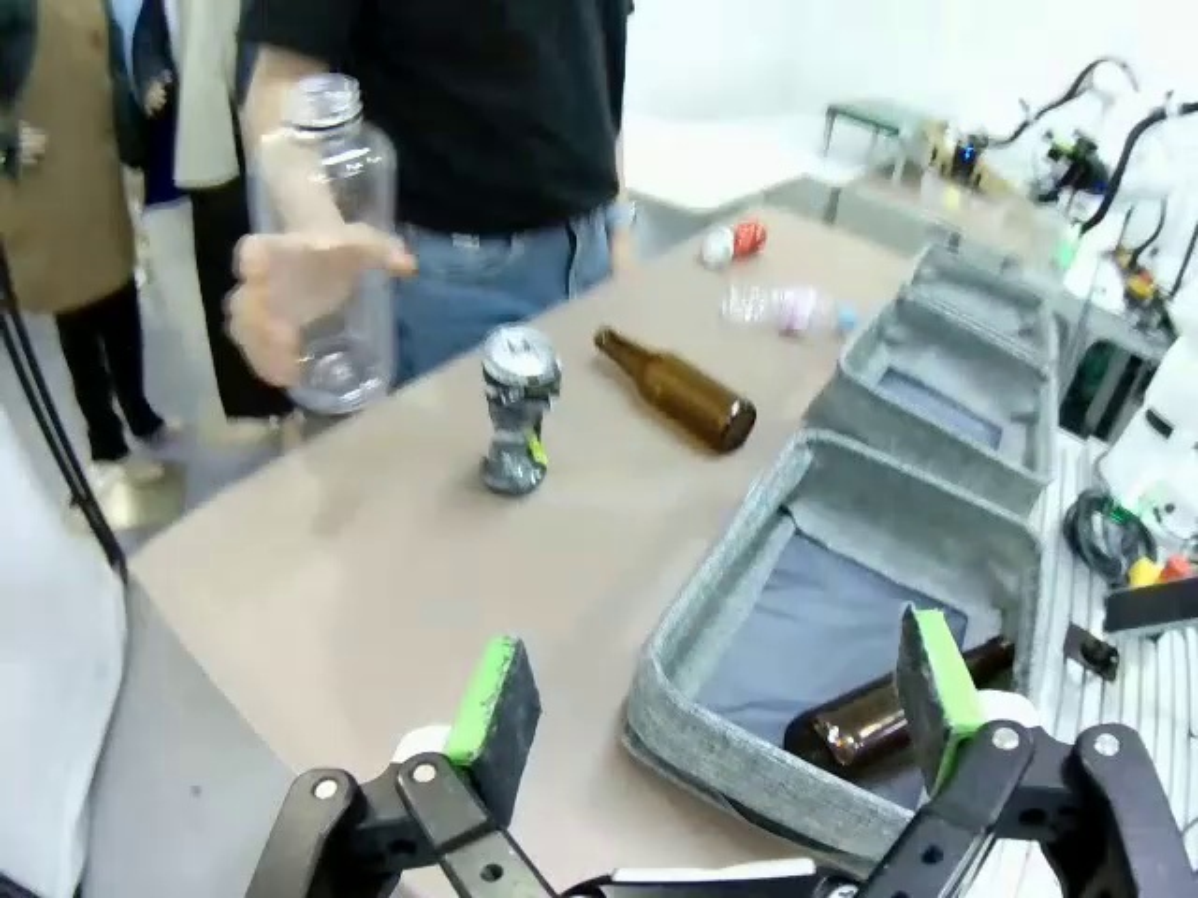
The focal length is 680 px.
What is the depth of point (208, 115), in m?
1.16
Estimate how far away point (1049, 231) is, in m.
1.93
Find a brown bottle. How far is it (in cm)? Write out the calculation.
Location: (721, 420)
Edges: (657, 407), (686, 363)
Size in pixels = √((686 - 657)² + (407 - 363)²) = 53 px
Physical size ≈ 5.0 cm
Distance from the camera = focal length · physical size / size in pixels = 680 · 5.0 / 53 = 64.2 cm
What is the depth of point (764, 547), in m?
0.51
